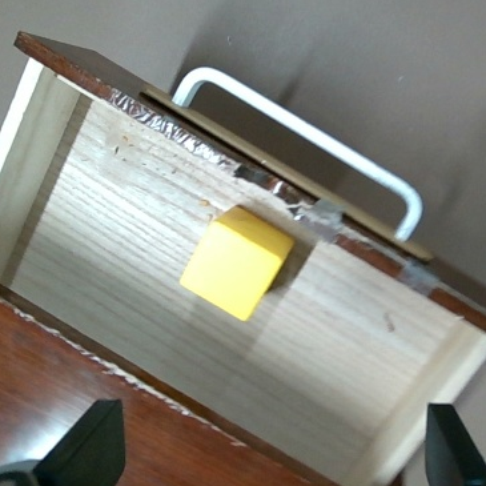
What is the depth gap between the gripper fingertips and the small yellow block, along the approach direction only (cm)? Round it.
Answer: 15
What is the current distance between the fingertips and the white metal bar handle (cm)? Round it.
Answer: 22
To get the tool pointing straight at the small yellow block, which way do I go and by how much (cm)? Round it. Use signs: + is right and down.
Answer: (-4, -2)
